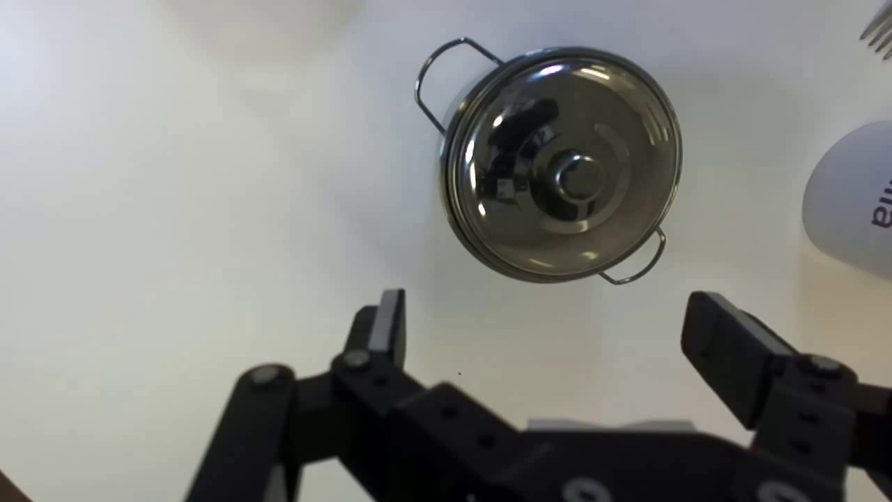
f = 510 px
> Along the viewing direction, how far away is the silver pot at [562, 148]? Measure in centimeters. Reply in plain English.
18.7 centimeters from the camera.
> Would a ruler show the silver pot at [562, 148] as wider than 5.9 centimeters?
yes
